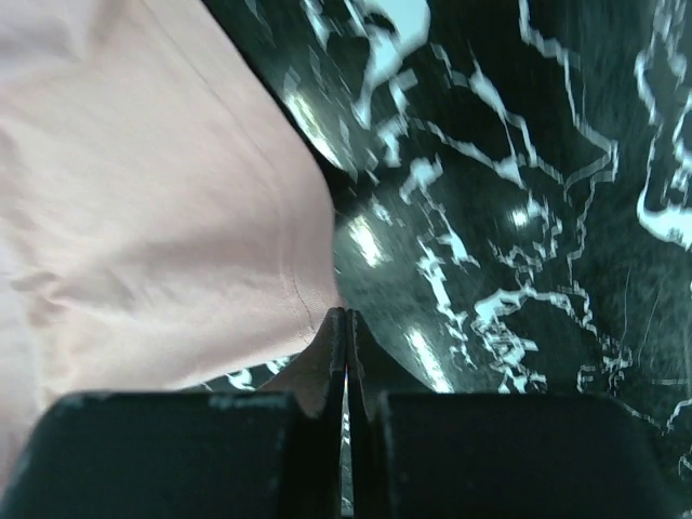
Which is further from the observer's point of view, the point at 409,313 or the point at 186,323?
the point at 186,323

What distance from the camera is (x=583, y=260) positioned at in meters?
0.184

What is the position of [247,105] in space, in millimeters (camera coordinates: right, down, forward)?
(-43, -66, 175)

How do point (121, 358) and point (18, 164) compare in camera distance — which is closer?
point (18, 164)

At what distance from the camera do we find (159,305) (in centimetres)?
24.4

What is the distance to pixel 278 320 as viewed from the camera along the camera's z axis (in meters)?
0.236

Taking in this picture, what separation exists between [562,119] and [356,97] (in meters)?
0.077

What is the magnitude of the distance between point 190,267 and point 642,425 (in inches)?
10.45

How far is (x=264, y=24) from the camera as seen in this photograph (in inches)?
6.11

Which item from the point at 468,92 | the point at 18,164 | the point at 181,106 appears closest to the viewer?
the point at 468,92

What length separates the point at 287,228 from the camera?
0.204 meters

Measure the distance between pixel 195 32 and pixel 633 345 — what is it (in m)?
0.241

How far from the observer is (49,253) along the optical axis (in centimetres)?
24.3

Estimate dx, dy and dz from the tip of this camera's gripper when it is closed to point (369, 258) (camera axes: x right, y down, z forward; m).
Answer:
(0.011, -0.022, 0.059)

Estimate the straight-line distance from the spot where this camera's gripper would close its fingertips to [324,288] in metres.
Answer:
0.073

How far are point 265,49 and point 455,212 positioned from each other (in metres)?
0.101

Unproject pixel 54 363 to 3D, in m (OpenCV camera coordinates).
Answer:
(-0.214, 0.072, 0.303)

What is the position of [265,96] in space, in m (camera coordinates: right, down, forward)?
(-0.035, -0.068, 0.171)

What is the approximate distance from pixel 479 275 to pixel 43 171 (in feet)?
0.746

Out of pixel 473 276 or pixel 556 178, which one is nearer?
pixel 556 178

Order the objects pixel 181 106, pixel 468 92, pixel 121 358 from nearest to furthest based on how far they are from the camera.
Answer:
1. pixel 468 92
2. pixel 181 106
3. pixel 121 358

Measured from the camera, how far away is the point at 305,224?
7.93 inches

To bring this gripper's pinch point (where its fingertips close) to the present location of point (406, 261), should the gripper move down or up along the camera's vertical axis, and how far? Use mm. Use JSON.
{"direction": "up", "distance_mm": 21}

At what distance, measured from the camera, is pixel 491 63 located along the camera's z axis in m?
0.147

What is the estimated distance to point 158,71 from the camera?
0.572 feet

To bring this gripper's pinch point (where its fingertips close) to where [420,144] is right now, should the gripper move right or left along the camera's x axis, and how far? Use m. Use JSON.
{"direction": "right", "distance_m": 0.030}

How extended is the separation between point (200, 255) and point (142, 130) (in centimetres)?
6.5
